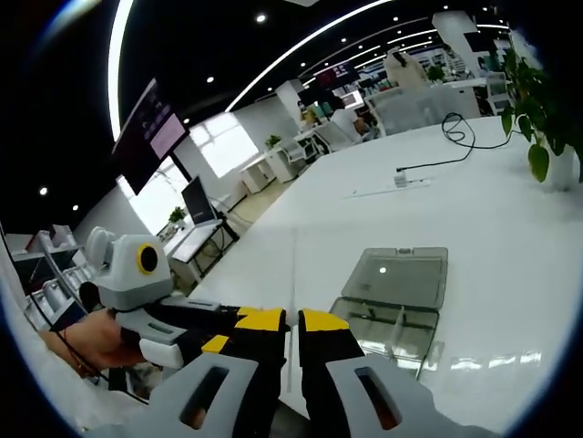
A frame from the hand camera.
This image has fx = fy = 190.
[request] Which one's further back, the surface at (219, 130) or the surface at (158, 349)?
[reply] That would be the surface at (219, 130).
[request] Need to know the nearer one: the surface at (378, 75) or the surface at (158, 259).
[reply] Should be the surface at (158, 259).
[request] Please estimate how far the surface at (378, 75) lies from the surface at (421, 230).
[reply] Approximately 642 cm.
[request] If I'm looking through this camera, how far away is the surface at (282, 251)?
[reply] Depth: 58 cm.
[request] i need the depth for the surface at (295, 116)
[reply] 547 cm from the camera.
[request] Where along the depth axis is the surface at (421, 230), counting from the camera?
[reply] Depth: 34 cm.
[request] How far from the surface at (219, 130) is the surface at (158, 259)?
[reply] My estimate is 598 cm.
